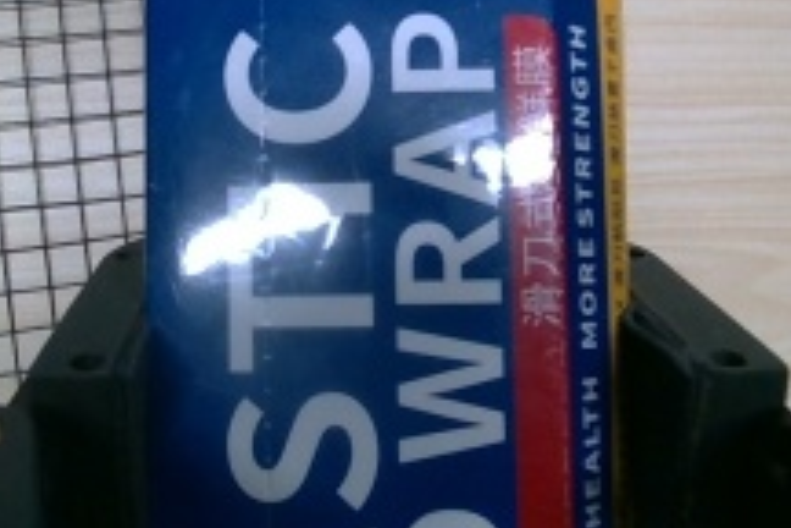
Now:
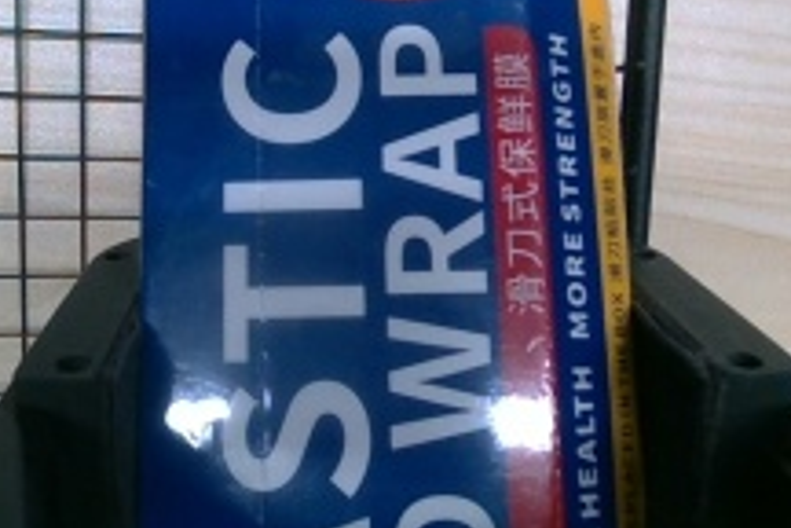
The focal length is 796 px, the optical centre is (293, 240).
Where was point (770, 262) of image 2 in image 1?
hidden
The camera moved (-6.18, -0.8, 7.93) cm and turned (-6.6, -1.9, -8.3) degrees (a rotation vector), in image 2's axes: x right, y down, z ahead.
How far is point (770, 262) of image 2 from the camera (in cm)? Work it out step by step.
Same point in image 1: hidden, so can't triangulate
Estimated depth ≈ 18.8 cm
